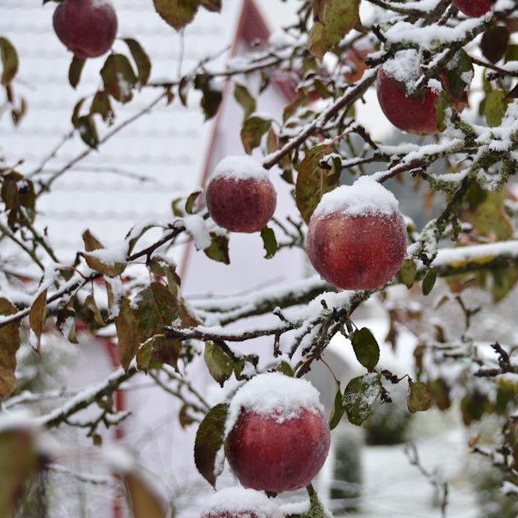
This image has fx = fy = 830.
[request] Judging by the image, how wide do you think the snow-capped apple at [277, 433] is? Measure in cm. Answer in JSON.
[reply] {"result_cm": 7.4}
[request] Give me a length estimate for the green leaf at [210, 442]. Measure in cm. Answer in JSON.
[reply] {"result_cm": 5.6}
[request] At what distance from the camera does the green leaf at [210, 442] appear? Measure in cm. Answer in JSON.
[reply] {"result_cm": 59.8}
